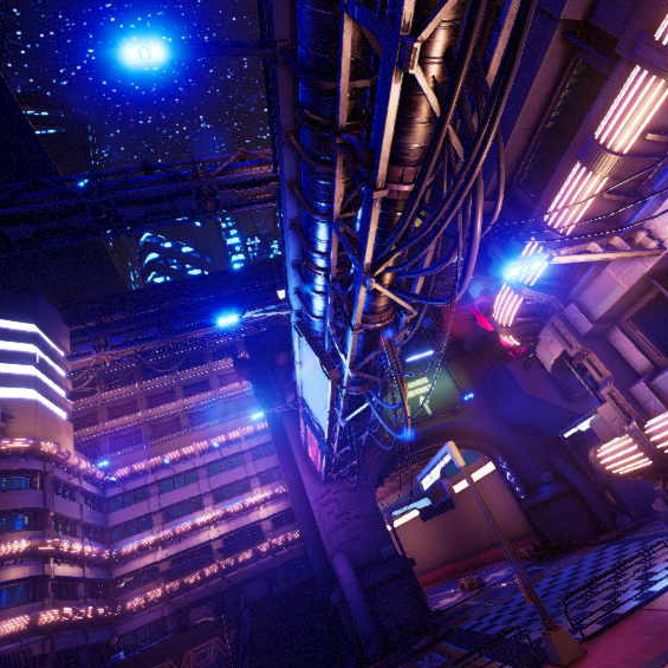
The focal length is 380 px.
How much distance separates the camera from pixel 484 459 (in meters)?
36.5

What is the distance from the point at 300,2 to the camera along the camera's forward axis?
7.99 meters

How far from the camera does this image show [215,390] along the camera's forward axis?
54026 mm

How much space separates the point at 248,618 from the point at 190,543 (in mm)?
11019

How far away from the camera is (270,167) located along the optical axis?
2184 cm

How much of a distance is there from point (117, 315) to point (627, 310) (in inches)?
2294

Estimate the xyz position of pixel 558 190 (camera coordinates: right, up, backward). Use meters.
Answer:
(5.16, 3.26, -8.59)

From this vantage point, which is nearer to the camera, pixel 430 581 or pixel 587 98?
pixel 587 98

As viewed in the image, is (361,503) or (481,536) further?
(481,536)

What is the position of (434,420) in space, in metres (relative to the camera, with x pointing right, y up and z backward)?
(8.68, -7.45, -31.74)

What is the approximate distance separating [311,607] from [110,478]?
23.1m

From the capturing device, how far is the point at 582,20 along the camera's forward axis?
25.2 feet

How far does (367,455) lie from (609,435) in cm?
2254

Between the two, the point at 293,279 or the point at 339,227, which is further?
the point at 293,279

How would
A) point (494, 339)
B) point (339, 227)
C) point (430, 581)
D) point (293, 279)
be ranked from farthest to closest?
point (430, 581) → point (494, 339) → point (293, 279) → point (339, 227)

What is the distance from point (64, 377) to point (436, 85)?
4615 centimetres

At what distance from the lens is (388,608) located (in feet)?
77.5

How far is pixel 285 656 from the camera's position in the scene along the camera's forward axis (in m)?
24.3

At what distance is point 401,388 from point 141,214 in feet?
55.1

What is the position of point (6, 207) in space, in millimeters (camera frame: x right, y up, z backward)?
(-15325, 5887, -18831)

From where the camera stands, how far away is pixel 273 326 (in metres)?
35.0

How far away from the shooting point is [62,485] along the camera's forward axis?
1288 inches

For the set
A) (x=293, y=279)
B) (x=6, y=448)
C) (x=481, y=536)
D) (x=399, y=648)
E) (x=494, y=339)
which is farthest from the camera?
(x=481, y=536)
